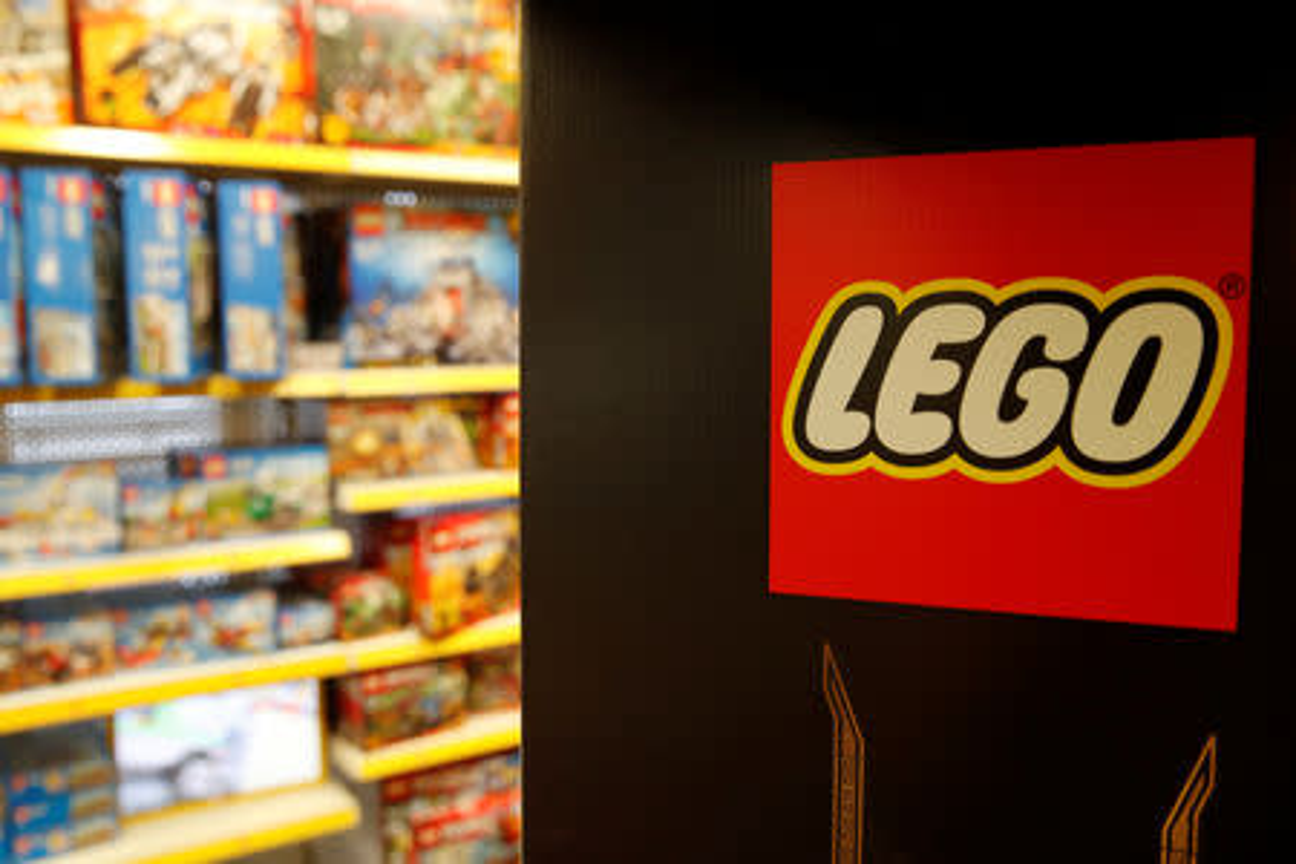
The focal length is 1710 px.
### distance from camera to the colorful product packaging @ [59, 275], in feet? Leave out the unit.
9.7

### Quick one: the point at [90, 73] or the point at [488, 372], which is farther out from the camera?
point at [488, 372]

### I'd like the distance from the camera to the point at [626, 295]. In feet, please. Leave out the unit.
5.4

